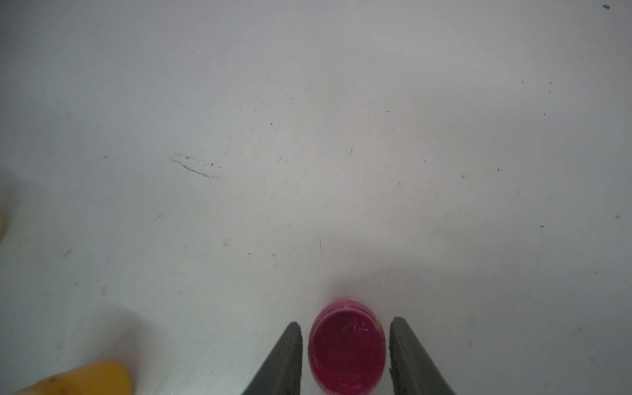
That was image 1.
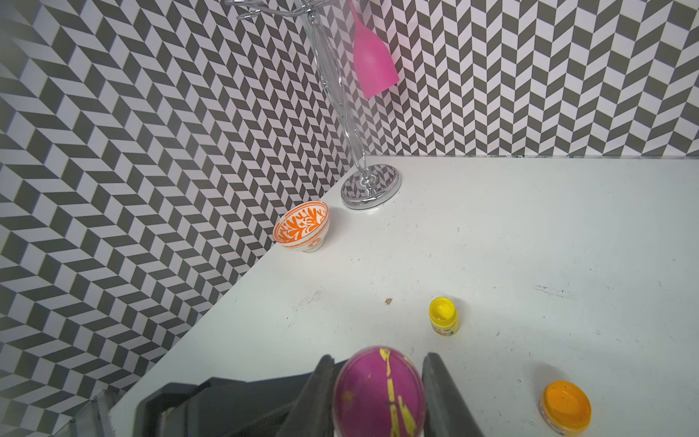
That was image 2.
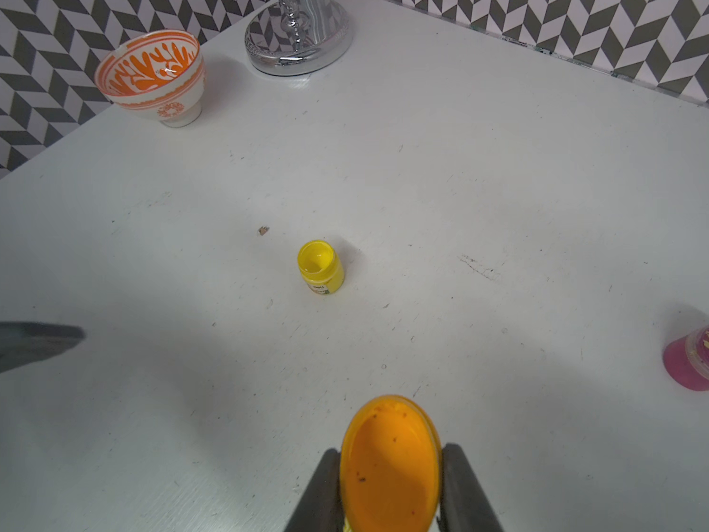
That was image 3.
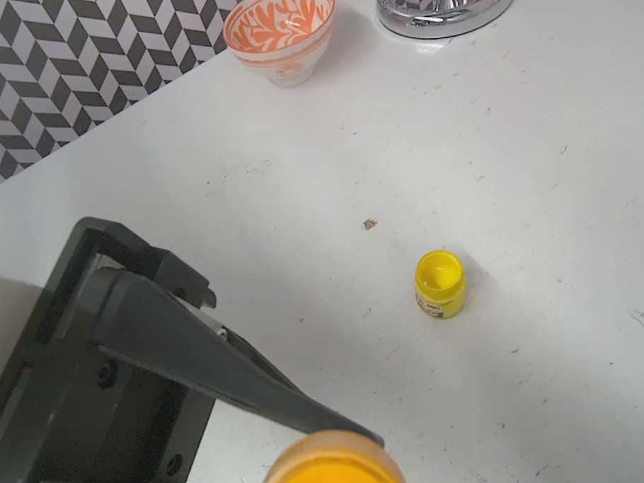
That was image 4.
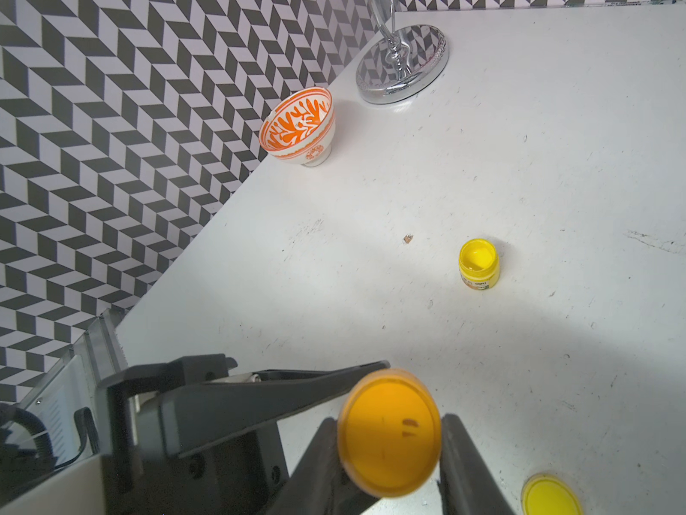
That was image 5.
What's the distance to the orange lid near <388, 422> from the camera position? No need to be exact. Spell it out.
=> Three inches.
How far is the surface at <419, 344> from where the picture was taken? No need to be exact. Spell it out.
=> Ten inches.
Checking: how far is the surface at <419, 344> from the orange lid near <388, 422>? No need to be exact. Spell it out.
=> Seven inches.
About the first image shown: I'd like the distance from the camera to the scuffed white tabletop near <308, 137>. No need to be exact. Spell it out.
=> Six inches.
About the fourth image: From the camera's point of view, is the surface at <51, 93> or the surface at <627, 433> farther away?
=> The surface at <51, 93>.
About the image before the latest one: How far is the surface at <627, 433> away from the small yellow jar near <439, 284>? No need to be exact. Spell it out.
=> Five inches.
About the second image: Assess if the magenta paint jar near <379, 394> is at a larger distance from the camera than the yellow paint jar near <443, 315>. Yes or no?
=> No.
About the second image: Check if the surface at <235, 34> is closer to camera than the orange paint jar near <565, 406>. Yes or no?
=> No.
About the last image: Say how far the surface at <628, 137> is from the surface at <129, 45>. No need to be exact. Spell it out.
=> Twenty-two inches.
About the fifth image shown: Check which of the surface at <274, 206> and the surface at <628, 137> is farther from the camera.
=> The surface at <274, 206>.
